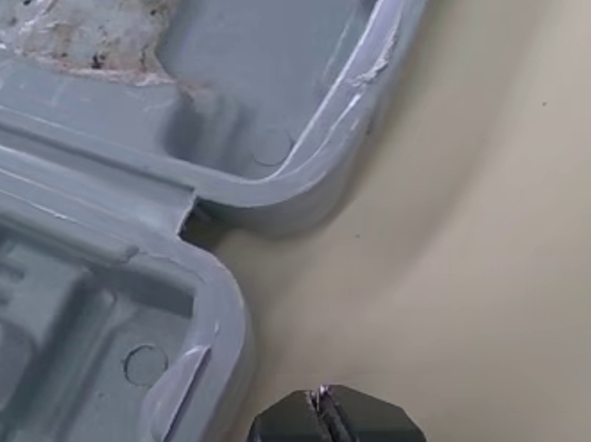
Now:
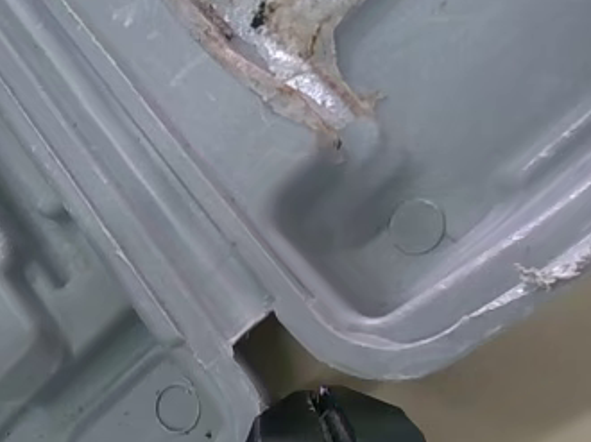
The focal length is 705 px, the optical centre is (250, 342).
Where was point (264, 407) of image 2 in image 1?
moved
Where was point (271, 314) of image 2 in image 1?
moved
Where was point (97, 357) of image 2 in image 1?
moved
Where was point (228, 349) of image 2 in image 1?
moved
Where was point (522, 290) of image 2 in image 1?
moved
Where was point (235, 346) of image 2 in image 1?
moved
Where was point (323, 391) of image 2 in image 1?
on the gripper
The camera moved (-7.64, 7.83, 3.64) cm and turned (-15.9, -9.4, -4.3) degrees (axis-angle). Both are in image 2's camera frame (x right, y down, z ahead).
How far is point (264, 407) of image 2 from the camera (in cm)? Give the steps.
In image 1: it moved, so can't triangulate
Depth: about 9.4 cm
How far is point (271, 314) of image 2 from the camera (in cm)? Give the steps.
In image 1: it moved, so can't triangulate
Depth: about 9.7 cm
